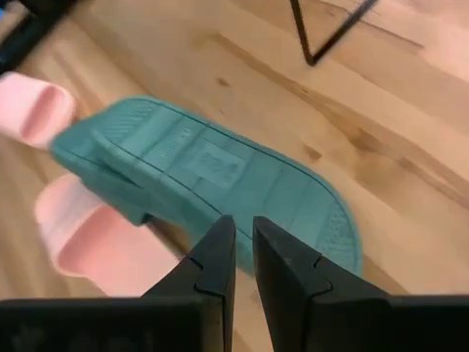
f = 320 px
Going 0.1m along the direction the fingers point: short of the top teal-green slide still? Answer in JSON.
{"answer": true}
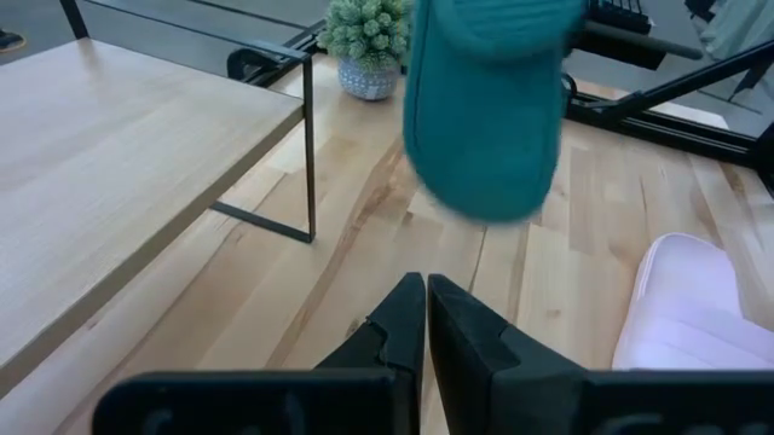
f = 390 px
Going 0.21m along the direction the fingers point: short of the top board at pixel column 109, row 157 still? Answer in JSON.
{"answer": false}
